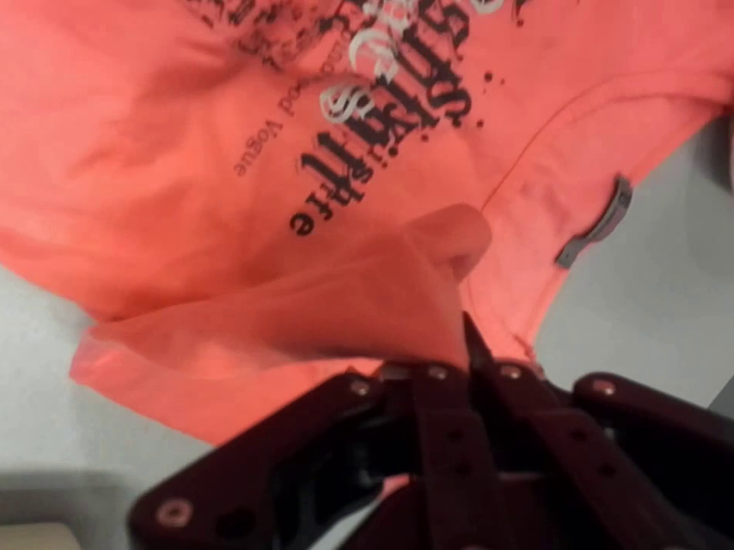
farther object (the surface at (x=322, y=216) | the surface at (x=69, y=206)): surface at (x=322, y=216)
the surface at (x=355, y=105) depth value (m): 0.27
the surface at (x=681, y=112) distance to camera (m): 0.35
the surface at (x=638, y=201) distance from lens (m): 0.38
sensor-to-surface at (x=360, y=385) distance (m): 0.12
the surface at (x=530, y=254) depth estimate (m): 0.36
